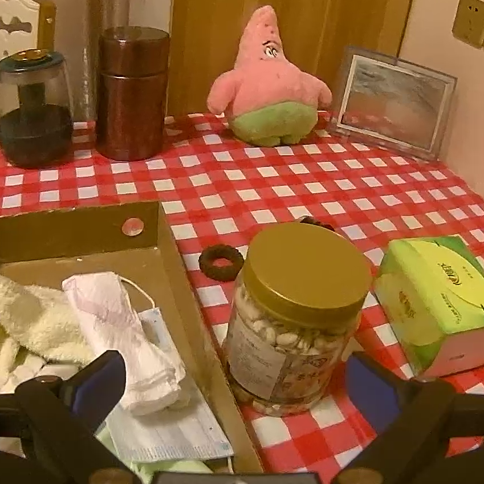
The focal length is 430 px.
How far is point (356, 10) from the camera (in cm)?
72.7
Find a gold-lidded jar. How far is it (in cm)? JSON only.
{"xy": [302, 285], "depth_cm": 27.9}
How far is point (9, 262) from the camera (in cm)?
42.8
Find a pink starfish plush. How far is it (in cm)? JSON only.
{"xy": [268, 100], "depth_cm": 64.1}
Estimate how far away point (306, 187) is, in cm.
62.3
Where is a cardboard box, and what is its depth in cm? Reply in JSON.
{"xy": [448, 314], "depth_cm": 33.9}
